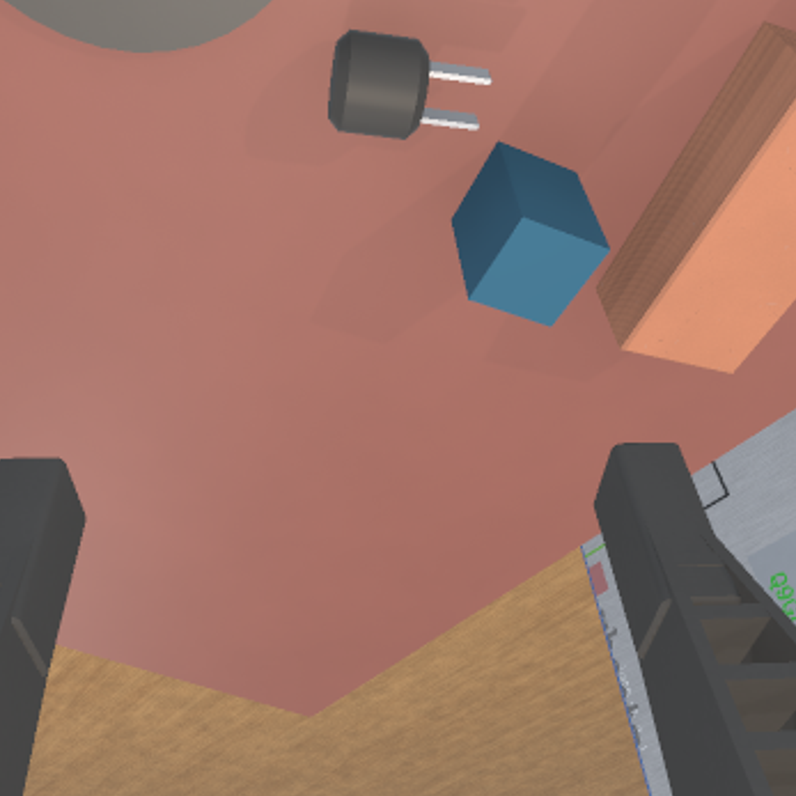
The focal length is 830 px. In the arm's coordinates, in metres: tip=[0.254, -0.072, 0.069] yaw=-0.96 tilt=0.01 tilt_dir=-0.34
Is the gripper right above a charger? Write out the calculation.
Charger: pixel (391, 86)
Going straight down, the gripper lands at: (327, 65)
Offset right in the image ≈ 0.016 m
Offset up in the image ≈ 0.005 m (measured parallel to the ground, though from here the point appears below the landing spot)
Image right, in the arm's axes = (cos(yaw), sin(yaw)) = (cos(-0.96), sin(-0.96)) = (0.574, -0.819)
Image up, in the arm's axes = (-sin(yaw), cos(yaw)) = (0.819, 0.574)
Move = offset right * image right + offset up * image up = 0.016 * (0.574, -0.819) + 0.005 * (0.819, 0.574) = (0.013, -0.010) m
New position = tip + move = (0.254, -0.072) + (0.013, -0.010) = (0.267, -0.082) m
Distance to move = sqrt(0.013^2 + (-0.010)^2) = 0.016 m
Lined up (within 0.02 m)? 0.016 < 0.02, so yes
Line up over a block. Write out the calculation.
Block: pixel (526, 235)
Going straight down, the gripper lands at: (327, 65)
Offset right in the image ≈ 0.051 m
Offset up in the image ≈ -0.028 m
Image right, in the arm's axes = (cos(yaw), sin(yaw)) = (cos(-0.96), sin(-0.96)) = (0.574, -0.819)
Image up, in the arm's axes = (-sin(yaw), cos(yaw)) = (0.819, 0.574)
Move = offset right * image right + offset up * image up = 0.051 * (0.574, -0.819) + (-0.028) * (0.819, 0.574) = (0.006, -0.058) m
New position = tip + move = (0.254, -0.072) + (0.006, -0.058) = (0.260, -0.130) m
Distance to move = sqrt(0.006^2 + (-0.058)^2) = 0.058 m
Lined up already (within 0.02 m)? 0.058 >= 0.02, so no
